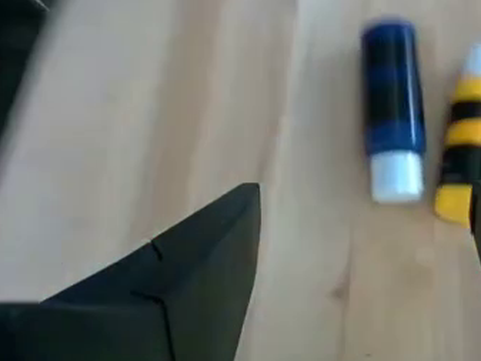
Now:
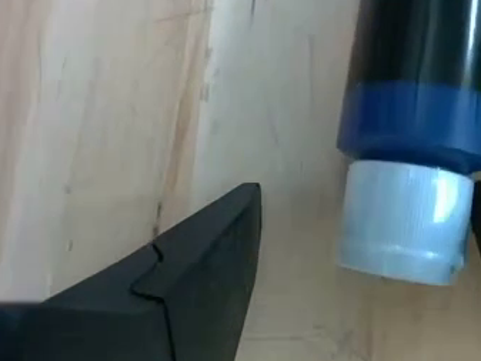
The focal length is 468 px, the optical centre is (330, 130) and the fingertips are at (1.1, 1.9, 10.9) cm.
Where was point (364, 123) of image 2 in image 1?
[375, 132]
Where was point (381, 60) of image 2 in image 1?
[381, 111]
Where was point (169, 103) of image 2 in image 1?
[268, 116]
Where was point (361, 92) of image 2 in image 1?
[371, 125]
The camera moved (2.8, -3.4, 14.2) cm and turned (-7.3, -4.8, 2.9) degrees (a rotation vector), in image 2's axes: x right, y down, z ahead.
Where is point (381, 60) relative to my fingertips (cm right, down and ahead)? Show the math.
In image 1: (381, 111)
Lens distortion: too large to triangulate
Estimated depth ≈ 9.3 cm
Right of the camera = (x - centre x) × depth / focal length = (381 - 330) × 9.3 / 468 = 1.0 cm
Down from the camera = (y - centre y) × depth / focal length = (60 - 130) × 9.3 / 468 = -1.4 cm
From the fingertips = (right, down, depth) - fingertips = (1.0, -1.4, 9.3) - (1.1, 1.9, 10.9) = (-0.1, -3.3, -1.6) cm
Between the fingers? no
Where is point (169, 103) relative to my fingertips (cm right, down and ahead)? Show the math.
In image 1: (268, 116)
Lens distortion: small
With the camera's turn undone = (268, 116) rotated by (7.3, 4.8, -2.9) degrees = (305, 58)
Parallax in x = 305 - 169 = 136 px
Pixels from centre = 305 - 330 = -25 px
Depth = (focal length × move right - pixels from centre × move ahead) / parallax = (468 × 2.8 - (-25) × 14.2) / 136 = (1310.4 - (-355)) / 136 = 1665.4 / 136 = 12.2 cm
Right of the camera = (x - centre x) × depth / focal length = (169 - 330) × 12.2 / 468 = -4.2 cm
Down from the camera = (y - centre y) × depth / focal length = (103 - 130) × 12.2 / 468 = -0.7 cm
From the fingertips = (right, down, depth) - fingertips = (-4.2, -0.7, 12.2) - (1.1, 1.9, 10.9) = (-5.3, -2.6, 1.3) cm
Between the fingers? no
